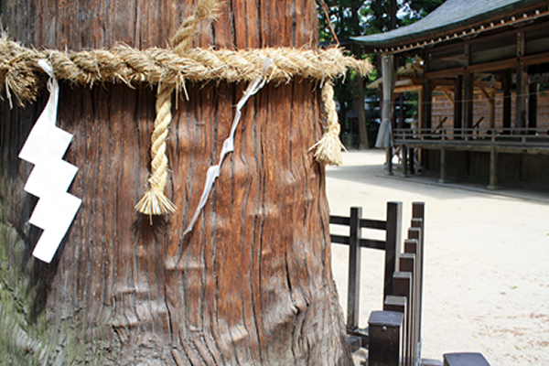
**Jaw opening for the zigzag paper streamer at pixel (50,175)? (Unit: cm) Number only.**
10.6

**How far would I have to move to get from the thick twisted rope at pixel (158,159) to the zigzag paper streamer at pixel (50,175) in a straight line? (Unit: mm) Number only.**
258

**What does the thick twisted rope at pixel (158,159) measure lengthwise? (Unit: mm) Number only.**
296

